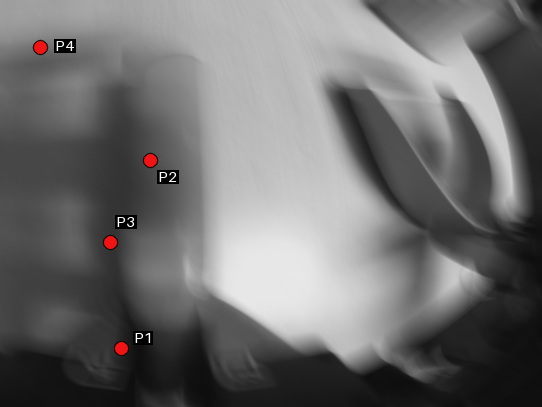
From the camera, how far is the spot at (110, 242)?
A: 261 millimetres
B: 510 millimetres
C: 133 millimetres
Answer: C
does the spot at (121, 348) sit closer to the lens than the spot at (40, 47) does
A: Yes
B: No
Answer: A
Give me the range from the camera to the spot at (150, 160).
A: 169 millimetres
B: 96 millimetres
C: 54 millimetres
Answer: B
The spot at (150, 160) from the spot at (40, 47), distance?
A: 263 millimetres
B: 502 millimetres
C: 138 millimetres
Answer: C
